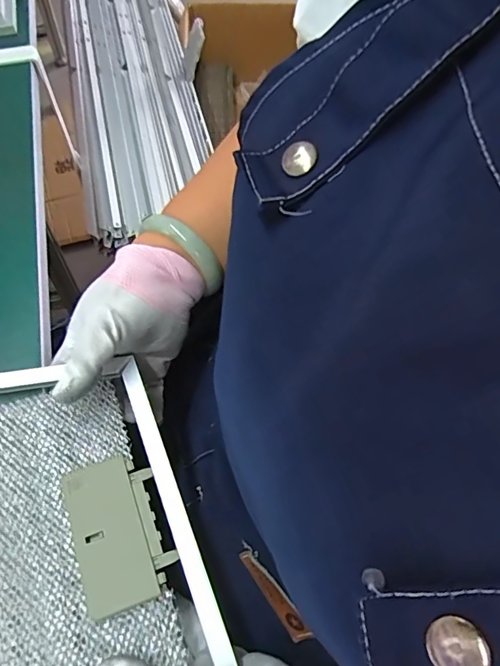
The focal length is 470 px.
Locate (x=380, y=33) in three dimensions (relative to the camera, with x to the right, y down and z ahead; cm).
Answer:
(4.5, -10.4, 17.2)

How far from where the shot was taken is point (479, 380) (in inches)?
5.28

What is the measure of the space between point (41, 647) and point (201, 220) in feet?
0.915

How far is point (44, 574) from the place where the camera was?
264mm

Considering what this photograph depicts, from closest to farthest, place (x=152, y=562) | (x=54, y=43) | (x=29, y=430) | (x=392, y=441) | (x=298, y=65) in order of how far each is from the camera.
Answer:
(x=392, y=441), (x=298, y=65), (x=152, y=562), (x=29, y=430), (x=54, y=43)

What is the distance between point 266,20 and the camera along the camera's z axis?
1018 millimetres

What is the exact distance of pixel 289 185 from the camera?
0.621ft

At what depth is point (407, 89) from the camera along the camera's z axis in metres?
0.165

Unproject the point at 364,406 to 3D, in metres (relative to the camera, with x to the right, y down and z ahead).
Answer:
(0.036, 0.024, 0.151)

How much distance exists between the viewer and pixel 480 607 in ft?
0.385

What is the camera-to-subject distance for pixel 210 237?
33.8cm

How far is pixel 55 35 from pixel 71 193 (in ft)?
2.103

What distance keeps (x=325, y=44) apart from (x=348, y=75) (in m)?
0.026

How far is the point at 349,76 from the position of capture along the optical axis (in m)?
0.179

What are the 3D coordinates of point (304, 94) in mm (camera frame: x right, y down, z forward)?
(22, -99, 203)

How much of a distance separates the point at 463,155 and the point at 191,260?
0.699ft

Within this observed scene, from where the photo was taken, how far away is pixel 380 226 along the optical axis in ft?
0.527

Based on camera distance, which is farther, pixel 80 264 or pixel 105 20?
pixel 80 264

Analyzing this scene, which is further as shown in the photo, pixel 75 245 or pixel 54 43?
pixel 54 43

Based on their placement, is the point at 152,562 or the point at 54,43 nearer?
the point at 152,562

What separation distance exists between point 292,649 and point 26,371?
0.246m

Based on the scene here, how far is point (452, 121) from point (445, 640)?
151 mm

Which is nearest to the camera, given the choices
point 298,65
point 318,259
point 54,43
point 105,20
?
point 318,259
